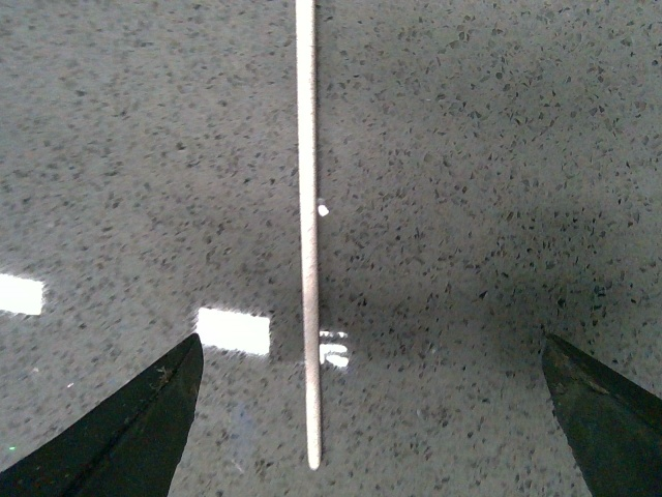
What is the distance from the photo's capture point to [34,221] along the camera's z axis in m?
0.174

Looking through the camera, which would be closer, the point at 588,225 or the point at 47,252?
the point at 588,225

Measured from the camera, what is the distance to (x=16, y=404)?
18.0 centimetres

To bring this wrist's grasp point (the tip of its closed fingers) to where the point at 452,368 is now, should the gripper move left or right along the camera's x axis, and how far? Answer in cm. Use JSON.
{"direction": "right", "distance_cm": 3.8}

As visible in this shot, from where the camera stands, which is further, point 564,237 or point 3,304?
point 3,304

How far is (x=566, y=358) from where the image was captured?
0.091m

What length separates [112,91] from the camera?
0.549 feet

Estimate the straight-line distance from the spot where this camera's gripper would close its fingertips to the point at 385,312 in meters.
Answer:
0.060

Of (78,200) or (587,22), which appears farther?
(78,200)

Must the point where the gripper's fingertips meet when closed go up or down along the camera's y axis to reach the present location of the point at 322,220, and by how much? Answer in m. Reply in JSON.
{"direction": "up", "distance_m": 0.035}

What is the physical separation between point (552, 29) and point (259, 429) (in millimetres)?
188

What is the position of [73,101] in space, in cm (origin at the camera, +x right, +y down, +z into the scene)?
(-10.7, -6.3, 17.0)

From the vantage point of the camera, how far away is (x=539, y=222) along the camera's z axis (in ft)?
0.494

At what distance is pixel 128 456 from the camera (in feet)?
0.225

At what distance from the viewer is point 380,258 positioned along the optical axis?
0.158 m

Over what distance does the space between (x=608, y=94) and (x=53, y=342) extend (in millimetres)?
241

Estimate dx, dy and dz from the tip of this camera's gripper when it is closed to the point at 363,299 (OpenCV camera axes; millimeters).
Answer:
(5, -5, 59)

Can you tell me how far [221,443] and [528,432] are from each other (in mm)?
121

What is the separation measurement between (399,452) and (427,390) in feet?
0.090

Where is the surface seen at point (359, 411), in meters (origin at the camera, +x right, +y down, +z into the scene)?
(0.011, 0.062, 0.162)

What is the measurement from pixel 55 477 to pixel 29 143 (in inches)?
6.50

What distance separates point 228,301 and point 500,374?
0.109 meters

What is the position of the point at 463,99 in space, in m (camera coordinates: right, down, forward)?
(0.049, -0.057, 0.152)

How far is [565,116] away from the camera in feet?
0.484

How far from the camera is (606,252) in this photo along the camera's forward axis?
0.148 metres
